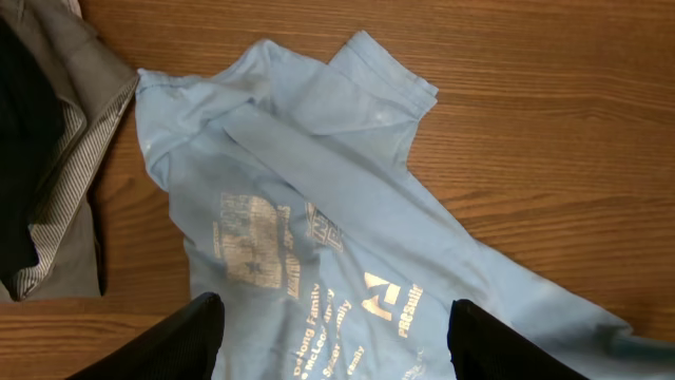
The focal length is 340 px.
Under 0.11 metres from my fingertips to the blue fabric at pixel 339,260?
No.
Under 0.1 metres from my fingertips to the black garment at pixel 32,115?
No.
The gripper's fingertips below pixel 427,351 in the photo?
No.
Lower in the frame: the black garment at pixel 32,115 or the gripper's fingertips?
The gripper's fingertips.
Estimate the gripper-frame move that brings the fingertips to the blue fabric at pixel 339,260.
Right by 0.001 metres, down by 0.132 metres, forward by 0.194 metres.
